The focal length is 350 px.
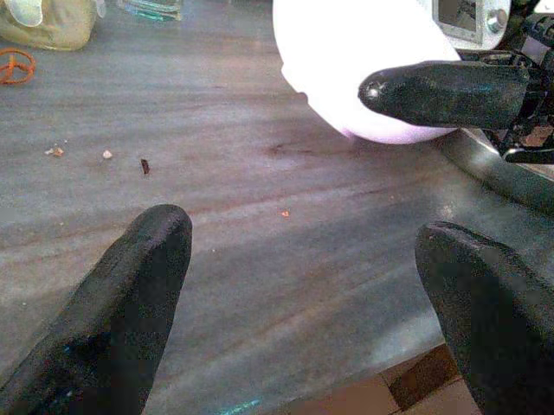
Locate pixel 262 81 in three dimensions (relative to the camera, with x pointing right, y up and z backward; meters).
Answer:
(-0.013, 0.095, -0.263)

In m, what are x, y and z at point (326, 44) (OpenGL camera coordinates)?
(0.022, 0.075, -0.160)

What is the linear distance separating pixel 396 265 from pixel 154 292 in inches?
4.21

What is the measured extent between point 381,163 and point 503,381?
0.16m

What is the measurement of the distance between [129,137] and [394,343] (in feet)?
0.47

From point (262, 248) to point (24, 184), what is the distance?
3.55 inches

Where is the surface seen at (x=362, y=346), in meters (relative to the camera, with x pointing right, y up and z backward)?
(0.027, -0.046, -0.115)

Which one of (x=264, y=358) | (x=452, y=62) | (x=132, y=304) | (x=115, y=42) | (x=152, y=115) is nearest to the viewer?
(x=132, y=304)

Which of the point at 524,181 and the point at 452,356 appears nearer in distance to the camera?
the point at 452,356

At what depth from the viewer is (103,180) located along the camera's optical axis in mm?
140

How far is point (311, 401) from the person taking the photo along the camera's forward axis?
102 mm

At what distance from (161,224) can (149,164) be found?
0.08 m

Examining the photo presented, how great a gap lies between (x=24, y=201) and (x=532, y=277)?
0.15 m

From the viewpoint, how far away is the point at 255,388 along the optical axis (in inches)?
3.80

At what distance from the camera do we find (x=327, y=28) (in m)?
0.16

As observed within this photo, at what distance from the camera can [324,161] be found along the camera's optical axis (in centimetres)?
19.7

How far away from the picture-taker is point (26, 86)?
17.3 centimetres

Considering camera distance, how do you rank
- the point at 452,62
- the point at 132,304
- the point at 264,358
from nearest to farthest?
1. the point at 132,304
2. the point at 264,358
3. the point at 452,62

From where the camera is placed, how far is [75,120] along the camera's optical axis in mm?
164

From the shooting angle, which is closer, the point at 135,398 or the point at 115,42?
the point at 135,398

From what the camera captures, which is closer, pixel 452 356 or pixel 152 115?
pixel 452 356

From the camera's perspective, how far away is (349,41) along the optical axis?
0.15 m

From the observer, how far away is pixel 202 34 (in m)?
0.31
